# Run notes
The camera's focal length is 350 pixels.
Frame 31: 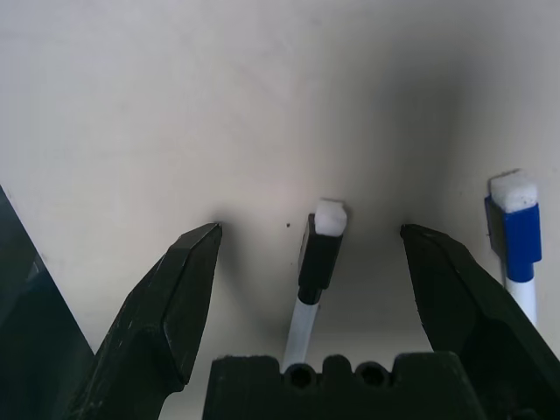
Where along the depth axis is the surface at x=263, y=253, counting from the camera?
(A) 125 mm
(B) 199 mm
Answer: A
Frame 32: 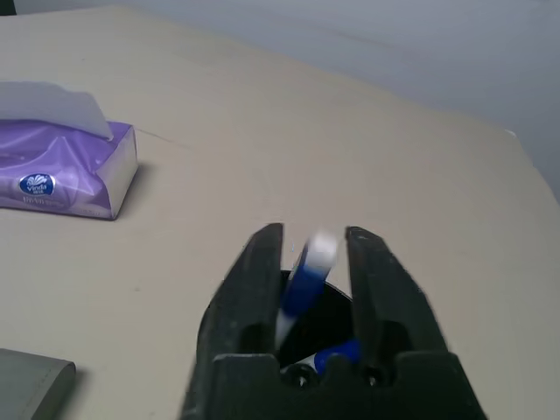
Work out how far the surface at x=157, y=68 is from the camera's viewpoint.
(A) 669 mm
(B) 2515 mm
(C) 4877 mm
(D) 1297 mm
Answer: A
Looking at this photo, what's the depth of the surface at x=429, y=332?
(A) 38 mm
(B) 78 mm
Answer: B
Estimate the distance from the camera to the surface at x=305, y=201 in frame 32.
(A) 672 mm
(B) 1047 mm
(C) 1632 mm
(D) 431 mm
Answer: D
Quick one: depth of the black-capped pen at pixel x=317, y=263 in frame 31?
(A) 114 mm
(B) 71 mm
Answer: A
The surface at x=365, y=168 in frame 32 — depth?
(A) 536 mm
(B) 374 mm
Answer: A
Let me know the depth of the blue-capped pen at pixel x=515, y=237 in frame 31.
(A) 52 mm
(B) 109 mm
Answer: B
